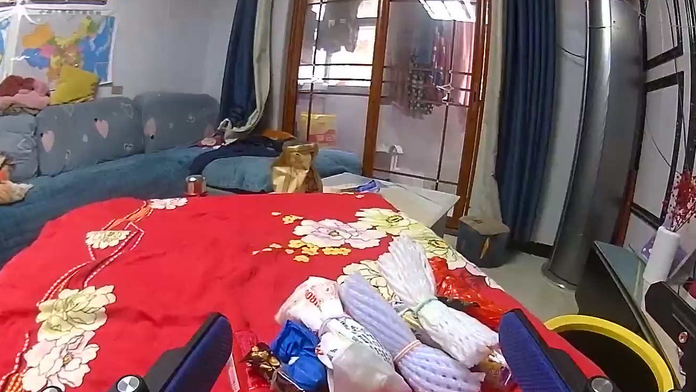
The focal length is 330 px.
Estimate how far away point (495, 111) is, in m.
1.84
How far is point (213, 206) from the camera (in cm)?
68.1
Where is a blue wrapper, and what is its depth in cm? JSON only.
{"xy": [301, 358], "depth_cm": 25.6}
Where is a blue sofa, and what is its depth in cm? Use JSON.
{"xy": [96, 155], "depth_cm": 177.6}
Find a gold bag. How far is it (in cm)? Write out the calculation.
Pixel: (295, 170)
Edge pixels: (271, 169), (314, 167)
Apparent size = √((314 − 271)² + (169 − 167)²) = 43 px
Physical size ≈ 15.7 cm
Distance from the camera = focal length × physical size ÷ apparent size = 330 × 15.7 ÷ 43 = 120.5 cm
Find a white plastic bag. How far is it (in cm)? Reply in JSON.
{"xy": [355, 378], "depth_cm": 19.8}
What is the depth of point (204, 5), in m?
2.62
